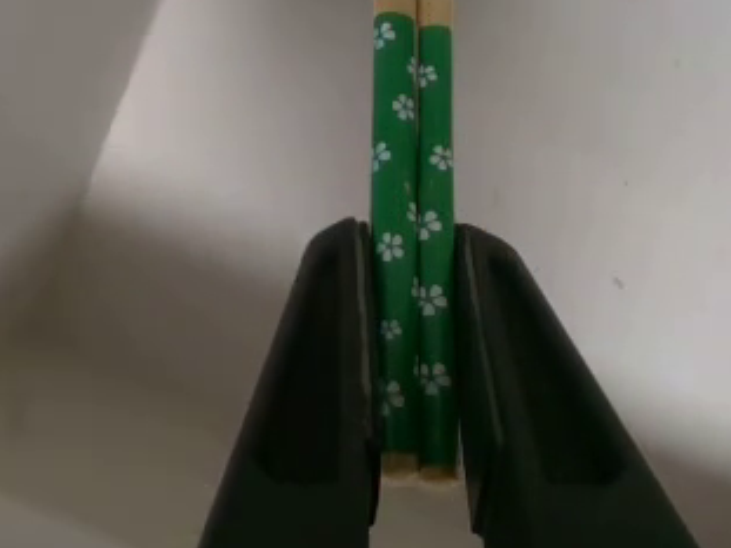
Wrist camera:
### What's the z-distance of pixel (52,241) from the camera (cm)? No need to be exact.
29cm

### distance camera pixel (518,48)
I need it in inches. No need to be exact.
12in

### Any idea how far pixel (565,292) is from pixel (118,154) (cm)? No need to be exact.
19cm

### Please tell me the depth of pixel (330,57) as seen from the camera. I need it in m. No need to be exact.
0.30m

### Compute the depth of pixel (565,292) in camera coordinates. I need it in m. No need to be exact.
0.31m

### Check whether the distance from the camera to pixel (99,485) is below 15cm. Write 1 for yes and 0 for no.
0

